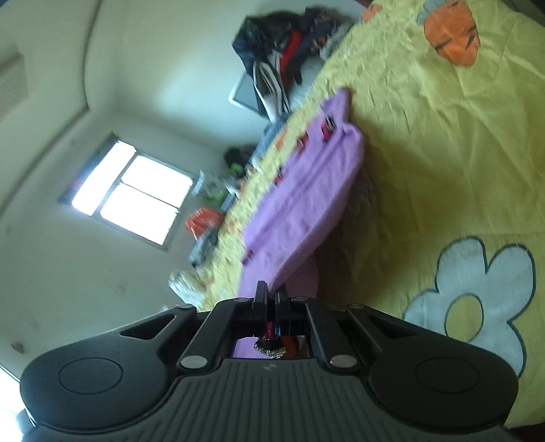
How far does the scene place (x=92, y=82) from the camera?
2165mm

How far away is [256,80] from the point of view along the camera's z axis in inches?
76.40

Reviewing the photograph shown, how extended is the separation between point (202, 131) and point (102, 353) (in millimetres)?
3627

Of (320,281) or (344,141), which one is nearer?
(320,281)

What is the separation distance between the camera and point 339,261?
269 millimetres

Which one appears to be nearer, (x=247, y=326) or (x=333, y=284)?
(x=247, y=326)

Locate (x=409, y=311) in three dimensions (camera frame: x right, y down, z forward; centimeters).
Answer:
(9.8, 5.9, 15.4)

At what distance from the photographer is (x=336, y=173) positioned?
36.1 cm

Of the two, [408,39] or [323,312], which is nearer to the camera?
[323,312]

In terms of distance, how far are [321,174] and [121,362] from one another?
412 millimetres

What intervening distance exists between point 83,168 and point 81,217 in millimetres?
726

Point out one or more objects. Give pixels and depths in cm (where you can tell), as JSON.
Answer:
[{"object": "window", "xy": [133, 194]}, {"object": "yellow quilt", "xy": [443, 153], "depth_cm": 17.1}]

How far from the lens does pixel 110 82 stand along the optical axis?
251.7 centimetres

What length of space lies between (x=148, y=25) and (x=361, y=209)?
10.644 feet

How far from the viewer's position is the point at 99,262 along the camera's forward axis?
88.06 inches

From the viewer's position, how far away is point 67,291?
1.927 m

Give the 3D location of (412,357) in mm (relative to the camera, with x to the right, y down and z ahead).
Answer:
(37, 34, 53)

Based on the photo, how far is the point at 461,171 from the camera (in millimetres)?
148
